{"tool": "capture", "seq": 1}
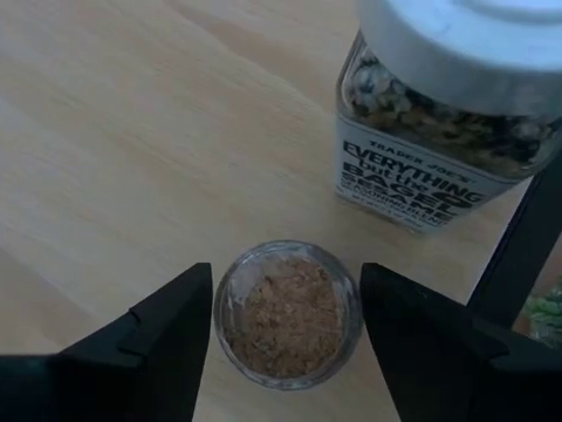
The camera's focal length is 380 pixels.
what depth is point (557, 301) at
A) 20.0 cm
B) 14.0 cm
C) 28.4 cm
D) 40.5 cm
A
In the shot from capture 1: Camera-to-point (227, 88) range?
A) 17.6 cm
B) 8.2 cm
A
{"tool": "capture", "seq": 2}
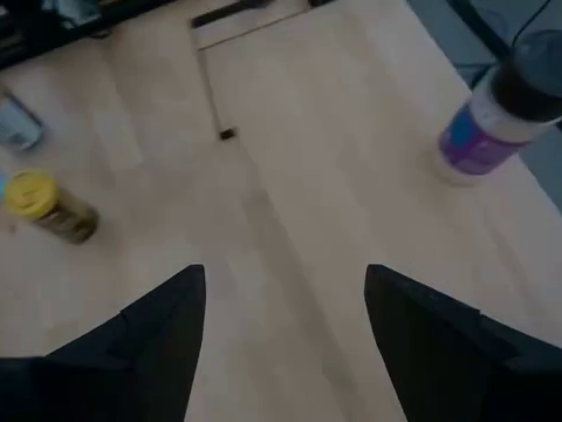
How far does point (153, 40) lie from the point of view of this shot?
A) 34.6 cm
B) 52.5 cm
B
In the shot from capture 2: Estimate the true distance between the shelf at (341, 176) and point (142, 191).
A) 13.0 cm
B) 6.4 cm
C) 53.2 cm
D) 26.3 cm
D
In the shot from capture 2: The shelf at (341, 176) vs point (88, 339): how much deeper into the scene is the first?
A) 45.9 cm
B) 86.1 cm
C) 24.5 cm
C
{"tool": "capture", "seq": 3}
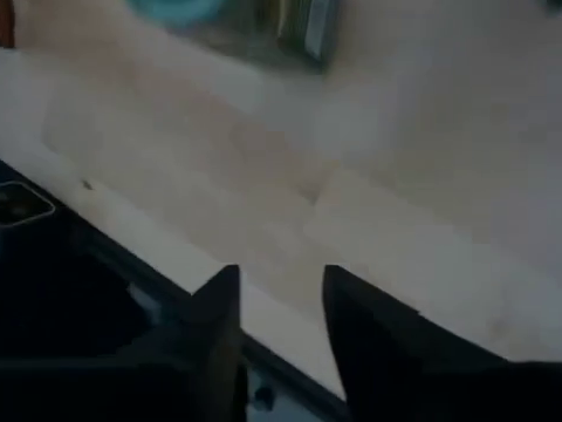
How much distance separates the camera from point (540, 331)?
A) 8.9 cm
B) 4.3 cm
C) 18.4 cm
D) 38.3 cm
C
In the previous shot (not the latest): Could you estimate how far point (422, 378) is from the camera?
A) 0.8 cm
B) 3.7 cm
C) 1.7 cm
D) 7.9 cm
D
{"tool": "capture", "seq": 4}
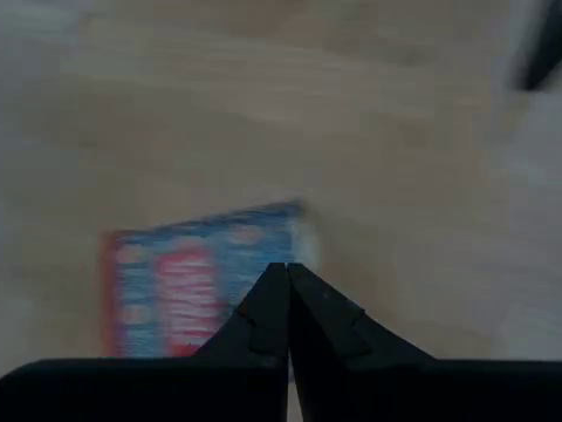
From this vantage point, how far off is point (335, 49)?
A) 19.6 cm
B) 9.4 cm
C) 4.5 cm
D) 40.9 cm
A
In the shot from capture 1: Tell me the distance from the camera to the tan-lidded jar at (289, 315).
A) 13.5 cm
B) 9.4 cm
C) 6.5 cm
B
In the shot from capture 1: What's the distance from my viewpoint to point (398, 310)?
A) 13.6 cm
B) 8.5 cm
B
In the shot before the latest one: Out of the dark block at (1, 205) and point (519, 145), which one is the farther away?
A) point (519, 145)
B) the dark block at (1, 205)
B
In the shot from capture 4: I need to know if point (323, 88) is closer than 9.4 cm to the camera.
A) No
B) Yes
A
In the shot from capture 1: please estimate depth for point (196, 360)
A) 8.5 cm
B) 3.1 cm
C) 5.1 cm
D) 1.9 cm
A
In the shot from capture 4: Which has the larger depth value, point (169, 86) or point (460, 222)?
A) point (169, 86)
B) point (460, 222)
A
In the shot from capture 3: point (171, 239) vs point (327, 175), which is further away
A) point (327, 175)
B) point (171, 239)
B
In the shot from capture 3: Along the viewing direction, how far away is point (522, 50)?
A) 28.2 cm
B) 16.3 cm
B
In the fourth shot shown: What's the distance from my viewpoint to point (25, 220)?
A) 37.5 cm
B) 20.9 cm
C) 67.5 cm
B
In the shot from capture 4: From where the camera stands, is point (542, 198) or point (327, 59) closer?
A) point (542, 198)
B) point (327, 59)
A
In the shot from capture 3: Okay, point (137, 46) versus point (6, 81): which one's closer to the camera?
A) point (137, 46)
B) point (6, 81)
A
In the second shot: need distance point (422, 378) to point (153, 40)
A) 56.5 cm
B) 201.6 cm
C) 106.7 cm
A
